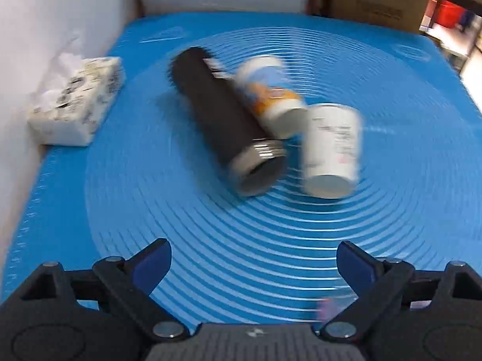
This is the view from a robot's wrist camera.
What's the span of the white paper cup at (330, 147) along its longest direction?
Roughly 0.096 m at its longest.
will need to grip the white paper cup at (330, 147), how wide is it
I'd estimate 0.057 m.
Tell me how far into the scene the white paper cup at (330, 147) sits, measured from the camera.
Roughly 0.267 m.
